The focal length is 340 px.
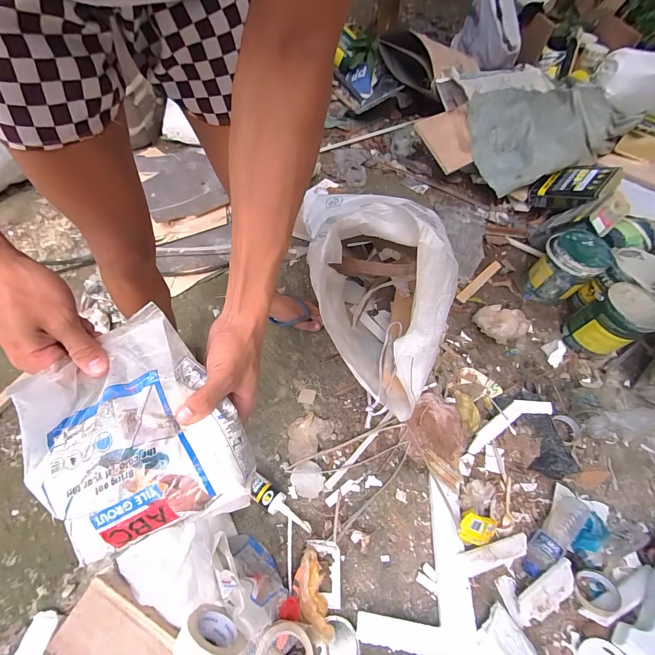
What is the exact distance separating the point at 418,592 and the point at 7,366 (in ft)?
4.126

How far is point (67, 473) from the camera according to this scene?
272 mm

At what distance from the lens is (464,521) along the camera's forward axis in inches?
29.35

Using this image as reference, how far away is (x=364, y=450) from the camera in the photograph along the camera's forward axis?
0.805 m

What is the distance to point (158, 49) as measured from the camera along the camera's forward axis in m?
0.439

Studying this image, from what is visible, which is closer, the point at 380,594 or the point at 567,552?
the point at 380,594

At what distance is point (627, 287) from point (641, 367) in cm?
28.9

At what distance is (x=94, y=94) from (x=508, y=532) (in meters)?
1.140

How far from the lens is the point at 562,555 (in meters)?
0.768

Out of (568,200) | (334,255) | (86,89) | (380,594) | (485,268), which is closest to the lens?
(86,89)

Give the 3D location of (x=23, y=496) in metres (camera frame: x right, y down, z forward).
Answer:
(-0.751, 0.418, 0.774)

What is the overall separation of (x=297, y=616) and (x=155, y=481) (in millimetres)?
561

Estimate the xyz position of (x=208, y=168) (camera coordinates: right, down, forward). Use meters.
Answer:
(-0.534, -0.702, 1.524)

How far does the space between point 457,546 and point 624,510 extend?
56.4 cm

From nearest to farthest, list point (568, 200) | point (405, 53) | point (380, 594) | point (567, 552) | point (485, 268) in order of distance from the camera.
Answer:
point (380, 594) < point (567, 552) < point (485, 268) < point (568, 200) < point (405, 53)

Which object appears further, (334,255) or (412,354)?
(412,354)

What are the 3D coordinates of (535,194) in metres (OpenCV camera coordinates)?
(0.903, -0.577, 1.555)

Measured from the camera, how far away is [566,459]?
92.7 centimetres

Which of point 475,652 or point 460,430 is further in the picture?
point 460,430

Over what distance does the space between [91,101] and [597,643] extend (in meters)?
1.323

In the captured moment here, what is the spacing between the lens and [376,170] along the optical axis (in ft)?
5.465

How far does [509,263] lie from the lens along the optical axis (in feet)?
4.874

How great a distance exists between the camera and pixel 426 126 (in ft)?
4.945
